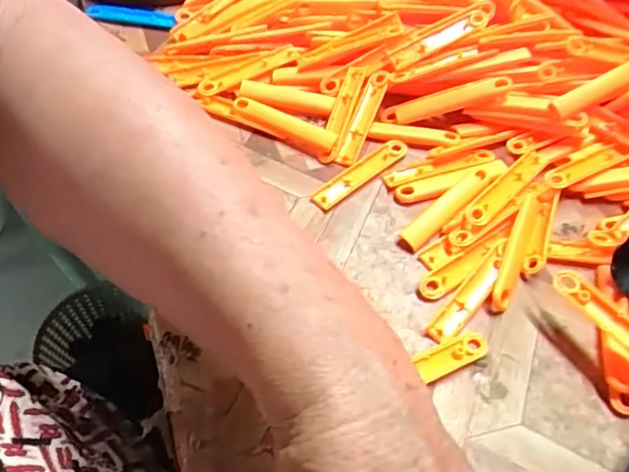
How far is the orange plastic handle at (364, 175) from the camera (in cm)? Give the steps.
Opposite edges: (315, 205), (403, 143)
True span ≈ 6.7 cm
Span in the image = √((403 − 315)² + (205 − 143)²) = 108 px
Focal length ≈ 550 px
Distance = focal length × true span / span in the image = 550 × 6.7 / 108 = 34.1 cm
